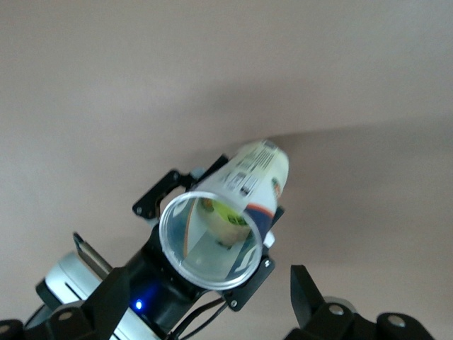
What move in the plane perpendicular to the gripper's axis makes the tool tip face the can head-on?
The move is 0.0 centimeters to the right and 0.4 centimeters up.
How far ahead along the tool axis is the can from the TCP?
Something like 7.1 centimeters.
